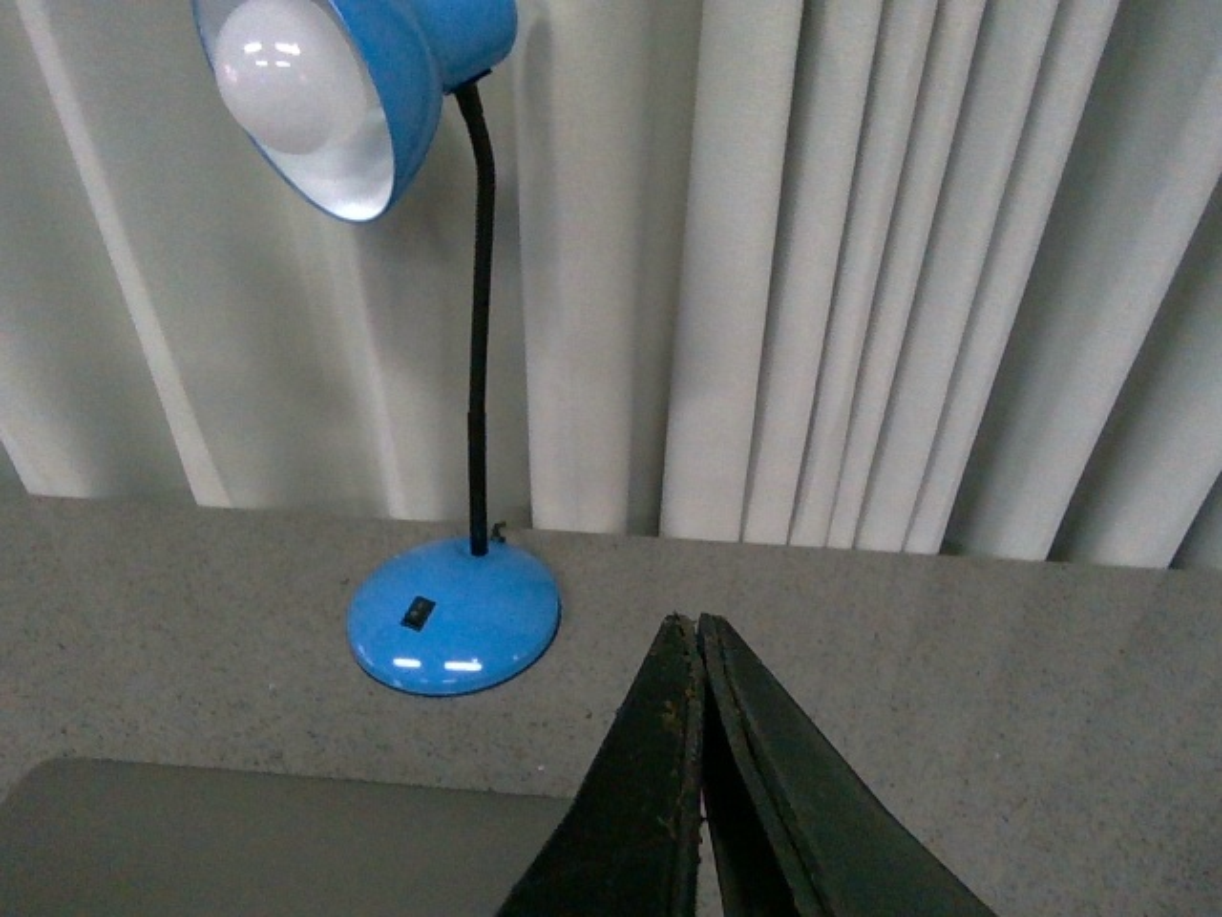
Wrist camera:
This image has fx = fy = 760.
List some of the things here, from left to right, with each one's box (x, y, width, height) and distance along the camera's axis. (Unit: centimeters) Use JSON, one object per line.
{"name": "white curtain", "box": [0, 0, 1222, 567], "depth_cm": 45.8}
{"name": "gray flat panel", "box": [0, 760, 567, 157], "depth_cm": 37.1}
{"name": "blue desk lamp", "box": [193, 0, 366, 695], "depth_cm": 30.7}

